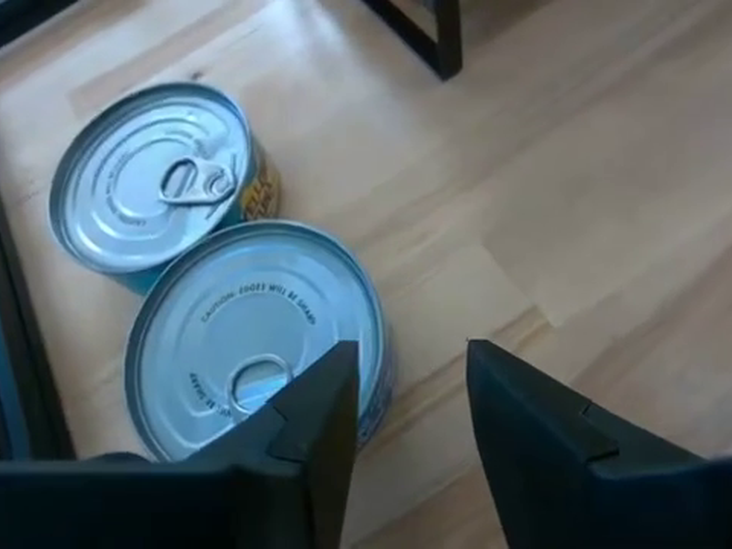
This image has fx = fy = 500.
<question>How much depth separates the blue-labelled tin at [241, 327] from the yellow-labelled tin at [159, 170] in inches? Leave out the unit.</question>
<answer>1.4</answer>
<question>does the spot at pixel [38, 87] sit closer to the lens than the spot at pixel [157, 227] does
Answer yes or no.</question>
<answer>no</answer>
<question>Along the viewing direction, how far away is the spot at pixel [107, 95] in inches? Leave out the unit.</question>
<answer>10.4</answer>
<question>Is the spot at pixel [485, 156] nearer to the camera than the spot at pixel [354, 282], or the other way round?</question>
<answer>spot at pixel [354, 282]</answer>
<question>Say which is nearer to the lens: the spot at pixel [496, 484] or the spot at pixel [49, 285].</question>
<answer>spot at pixel [496, 484]</answer>
<question>Using depth, how far is the spot at pixel [354, 282] from the yellow-labelled tin at [159, 170] in inches? Leave out the unit.</question>
<answer>3.8</answer>
<question>need distance the spot at pixel [157, 227] to the spot at pixel [107, 95]
I need it in inches. Leave out the unit.</question>
<answer>5.0</answer>
<question>I need the actual distance from the blue-labelled tin at [241, 327] to the spot at pixel [485, 156], not the on-screen one. I need it in inches. Leave out the unit.</question>
<answer>4.6</answer>
